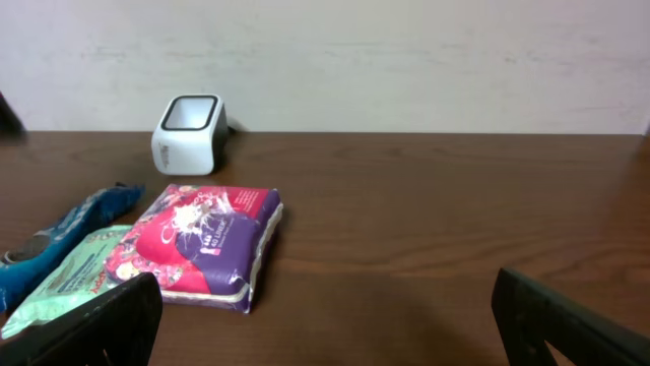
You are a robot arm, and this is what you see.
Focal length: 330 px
Q: To put the pale green tissue pack at pixel <75, 283> at the image centre by sliding the object itself, should it move right or left?
A: Right.
Q: Would turning the camera to the right make the pale green tissue pack at pixel <75, 283> drift toward the edge of the frame?
A: Yes.
